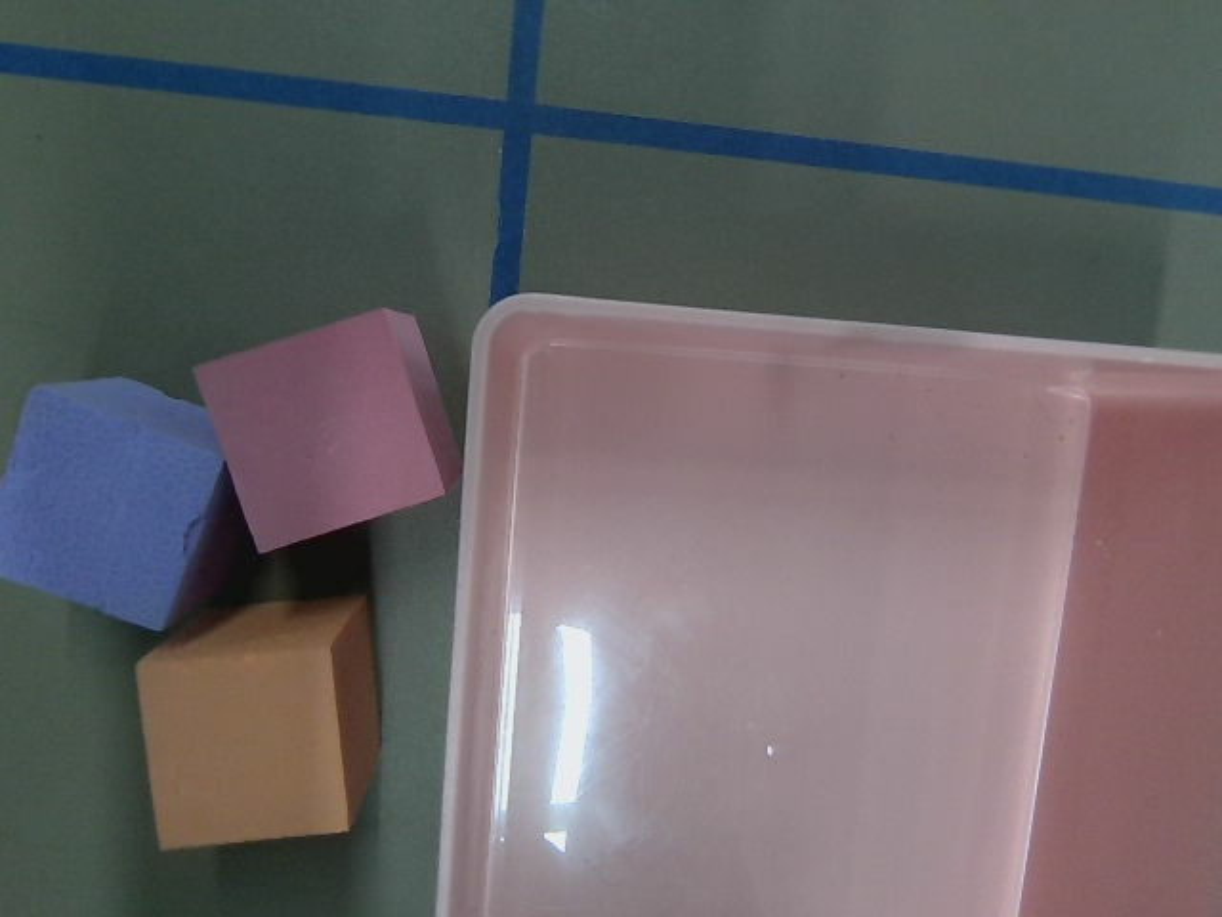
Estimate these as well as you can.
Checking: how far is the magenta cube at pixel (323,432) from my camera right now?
About 10.3 inches.
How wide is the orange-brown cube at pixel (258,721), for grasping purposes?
About 3.1 inches.
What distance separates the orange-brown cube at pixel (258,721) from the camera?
About 10.8 inches.
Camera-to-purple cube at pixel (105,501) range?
About 10.4 inches.
